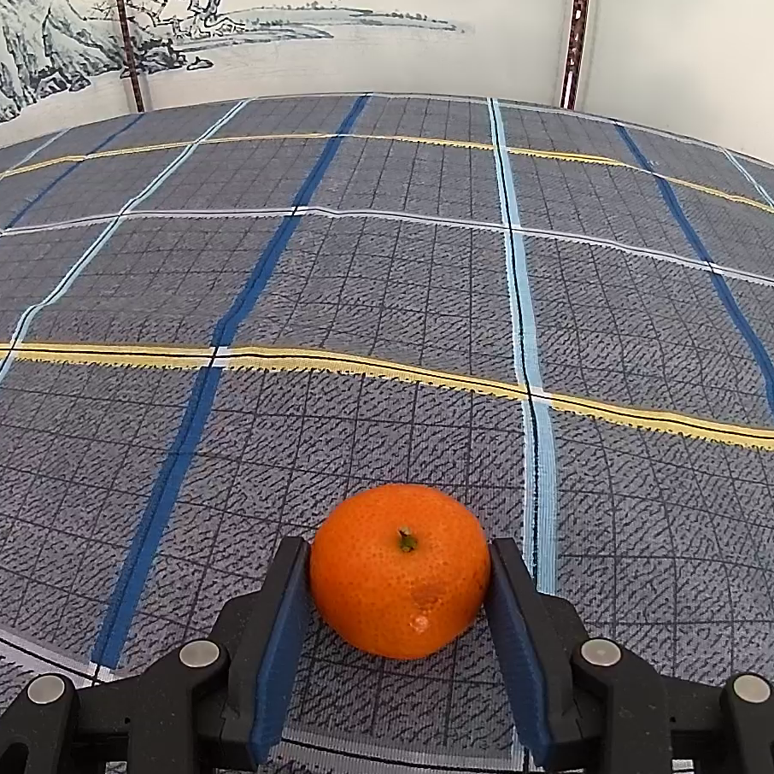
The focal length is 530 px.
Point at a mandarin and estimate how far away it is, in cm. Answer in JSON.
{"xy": [400, 580], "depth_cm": 9.6}
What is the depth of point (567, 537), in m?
0.132
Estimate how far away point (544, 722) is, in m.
0.064
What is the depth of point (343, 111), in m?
0.344
